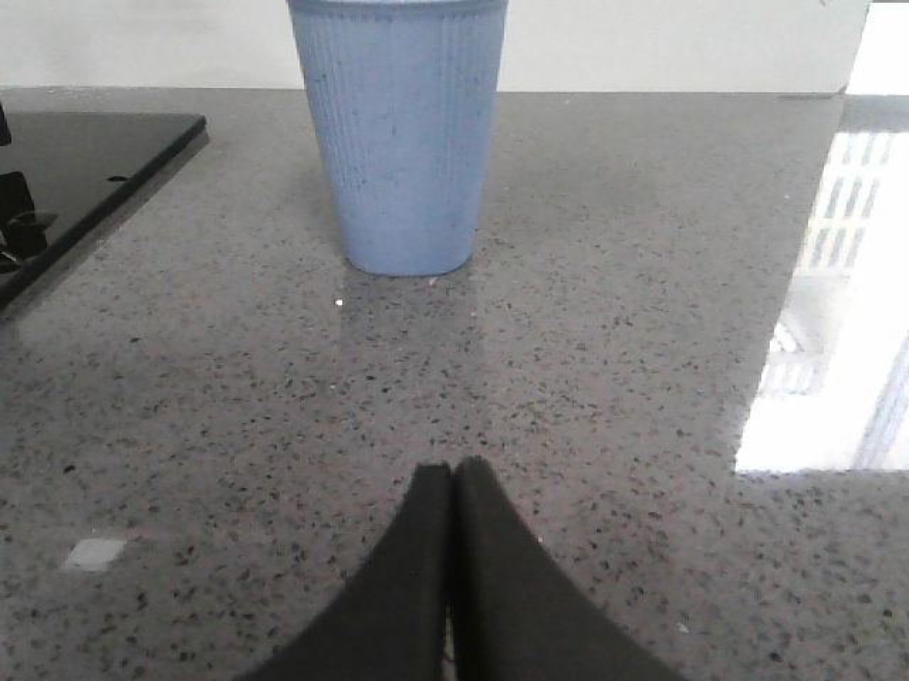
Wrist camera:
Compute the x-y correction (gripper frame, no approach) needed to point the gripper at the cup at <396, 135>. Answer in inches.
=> left 0.9 in / up 1.8 in
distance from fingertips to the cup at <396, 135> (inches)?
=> 6.5 in
